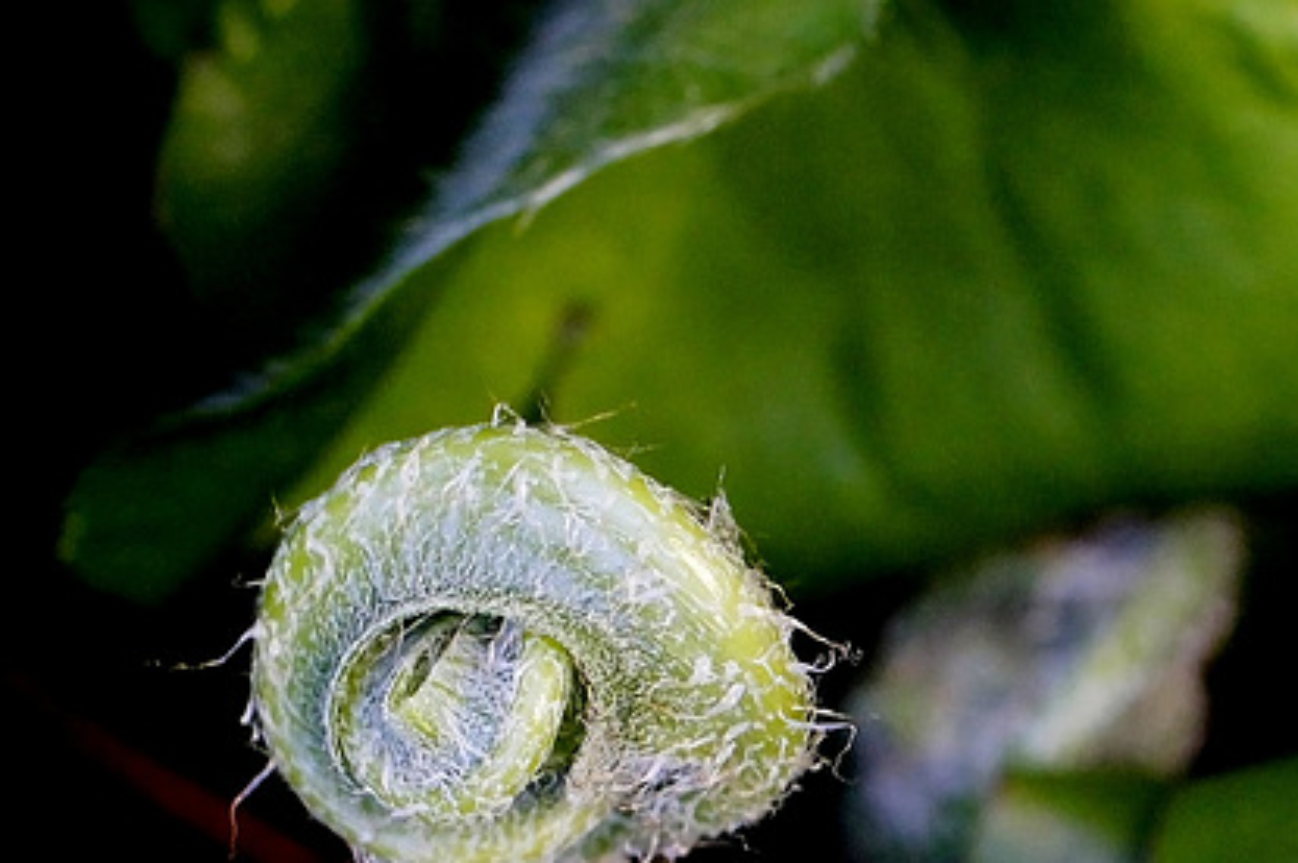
Along the viewing direction, how far away is the tightly coiled spiral seen at <520, 661>? [m] Round it. -> 0.08 m.
Find the depth of the point at <677, 186>. [m] Round it. -> 0.11 m.
How far back from the lens is the point at <304, 82>? [m] Round it. -> 0.11 m.
what is distance of the point at <808, 379> to the camera
[m] Round it. -> 0.11 m.
Determine the distance from the point at <304, 82> to the tightly coiled spiral seen at <520, 661>. [m] Round it. -> 0.04 m.
the depth at the point at <1171, 745>? [m] Round it. -> 0.11 m.
